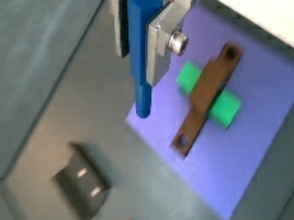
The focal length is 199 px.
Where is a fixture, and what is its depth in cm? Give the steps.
Location: (86, 183)
Endpoints: (63, 193), (99, 169)
Apparent size = √((99 - 63)² + (193 - 169)²) = 43 px
Real size ≈ 9.6 cm
Distance = focal length · real size / apparent size = 199 · 9.6 / 43 = 44.4 cm
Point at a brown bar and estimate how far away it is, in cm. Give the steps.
Location: (206, 97)
Endpoints: (191, 90), (213, 102)
Apparent size = √((213 - 191)² + (102 - 90)²) = 25 px
Real size ≈ 3.6 cm
Distance = focal length · real size / apparent size = 199 · 3.6 / 25 = 28.7 cm
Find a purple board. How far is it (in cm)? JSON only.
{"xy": [260, 130], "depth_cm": 33.5}
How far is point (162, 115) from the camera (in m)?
0.40
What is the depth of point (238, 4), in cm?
6.7
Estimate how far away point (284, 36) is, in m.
0.06
